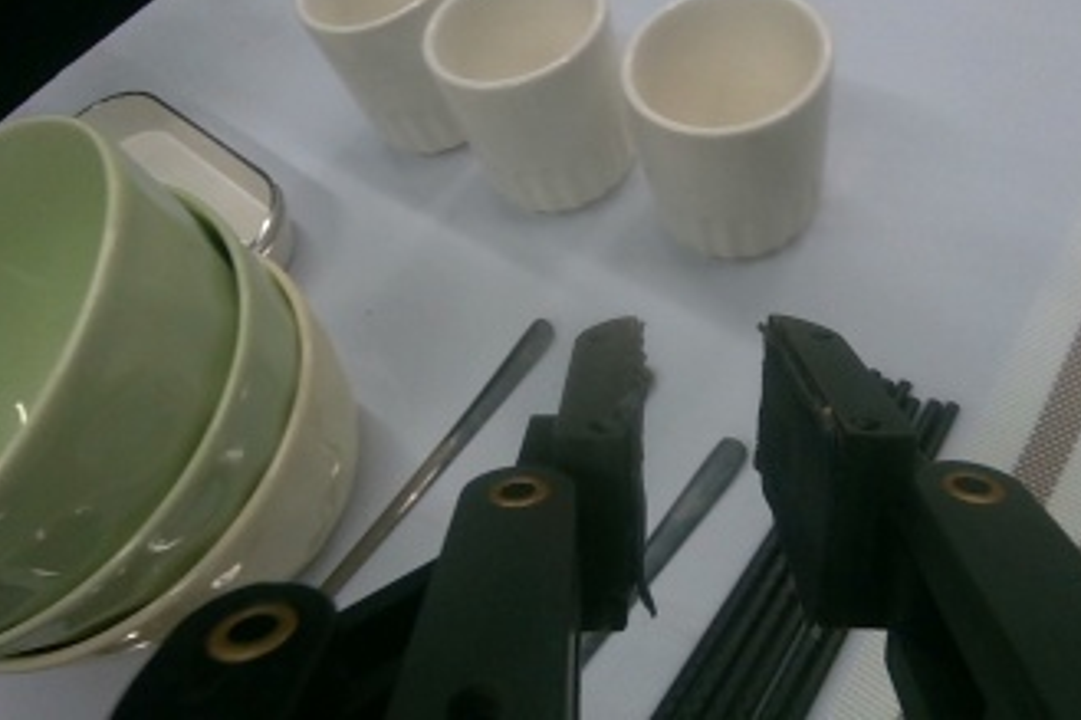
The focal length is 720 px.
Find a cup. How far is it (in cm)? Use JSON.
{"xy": [727, 64], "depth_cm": 24.0}
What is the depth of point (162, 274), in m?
0.145
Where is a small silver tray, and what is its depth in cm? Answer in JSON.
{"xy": [179, 152], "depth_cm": 33.1}
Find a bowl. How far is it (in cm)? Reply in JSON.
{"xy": [34, 432], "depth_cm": 12.4}
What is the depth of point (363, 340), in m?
0.267
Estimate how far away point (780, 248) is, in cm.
25.4
